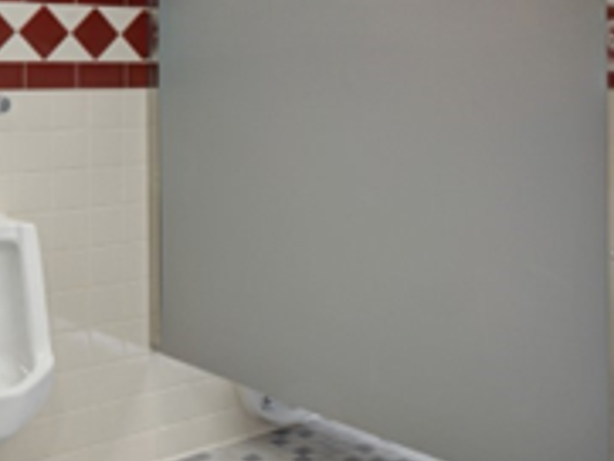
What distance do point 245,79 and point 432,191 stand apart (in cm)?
64

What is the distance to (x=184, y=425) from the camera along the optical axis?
311 cm

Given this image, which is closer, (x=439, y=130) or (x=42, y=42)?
(x=439, y=130)

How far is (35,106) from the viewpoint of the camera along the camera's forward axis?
2.72 metres

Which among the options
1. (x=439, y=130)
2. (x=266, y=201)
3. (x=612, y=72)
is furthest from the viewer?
(x=266, y=201)

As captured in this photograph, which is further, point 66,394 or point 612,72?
point 66,394

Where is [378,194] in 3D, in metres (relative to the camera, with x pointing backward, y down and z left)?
(-2.30, -0.07, -0.14)

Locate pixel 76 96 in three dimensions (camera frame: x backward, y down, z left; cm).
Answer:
(-280, -32, 56)

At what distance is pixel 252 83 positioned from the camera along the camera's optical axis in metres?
2.60

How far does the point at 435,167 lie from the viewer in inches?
85.3

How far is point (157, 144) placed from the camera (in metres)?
2.94

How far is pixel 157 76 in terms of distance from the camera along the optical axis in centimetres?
293

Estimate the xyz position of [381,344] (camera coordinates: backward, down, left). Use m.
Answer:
(-2.33, 0.23, -0.15)

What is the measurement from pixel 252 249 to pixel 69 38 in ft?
2.23

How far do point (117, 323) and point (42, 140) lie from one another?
513mm

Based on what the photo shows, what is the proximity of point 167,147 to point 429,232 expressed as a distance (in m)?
0.94

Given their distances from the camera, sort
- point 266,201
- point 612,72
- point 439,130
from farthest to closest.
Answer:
point 266,201
point 439,130
point 612,72

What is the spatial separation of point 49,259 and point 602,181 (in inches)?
57.5

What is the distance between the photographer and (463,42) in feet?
6.81

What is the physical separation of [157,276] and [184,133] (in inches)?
15.4

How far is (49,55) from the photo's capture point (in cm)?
274

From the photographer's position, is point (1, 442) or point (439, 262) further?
point (1, 442)

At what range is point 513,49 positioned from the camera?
1974mm
